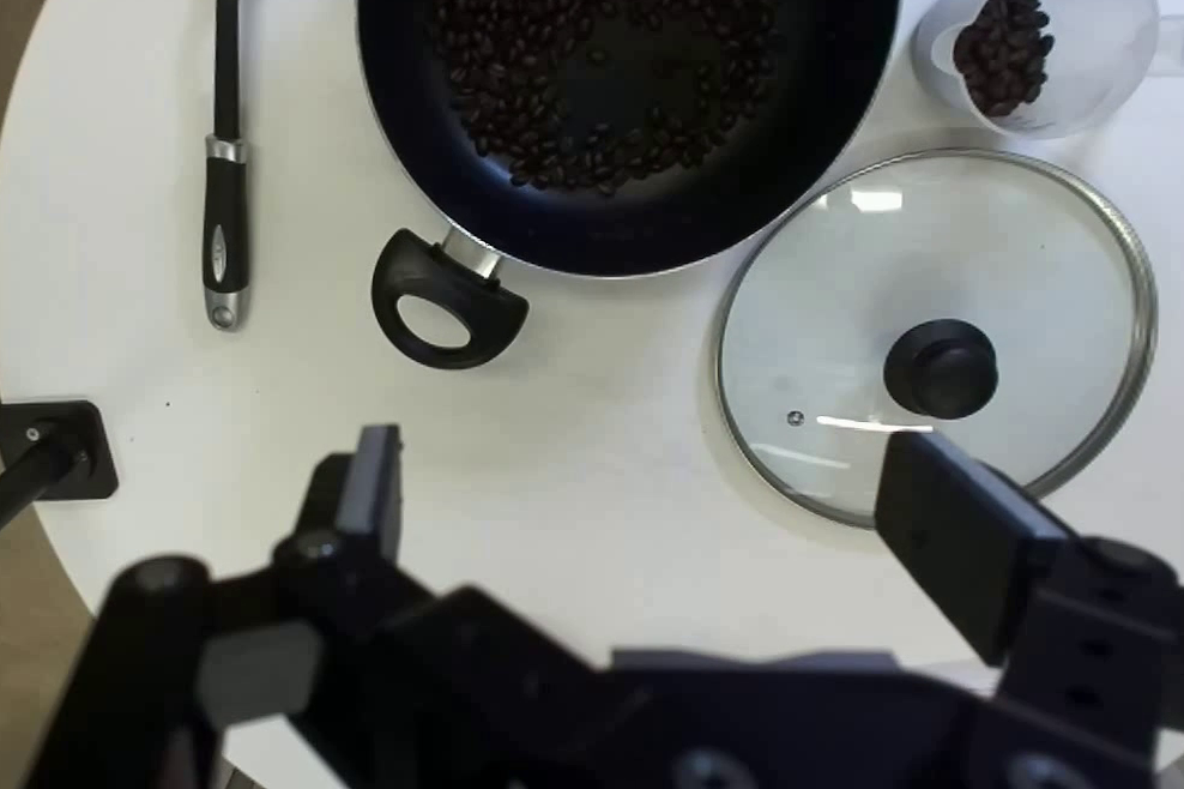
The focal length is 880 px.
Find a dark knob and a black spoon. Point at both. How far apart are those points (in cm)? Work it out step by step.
Dark knob: at (942, 361), depth ≈ 50.3 cm
Black spoon: at (228, 163), depth ≈ 54.4 cm
Difference in the image plane ≈ 43.7 cm
Depth difference = 54.4 - 50.3 = 4.1 cm
Straight-line distance = sqrt(difference in the image plane^2 + depth difference^2) = sqrt(43.7^2 + 4.1^2) = 43.9 cm
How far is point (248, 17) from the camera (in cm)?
53.6
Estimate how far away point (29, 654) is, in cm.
181.3
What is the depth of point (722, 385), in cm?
57.4
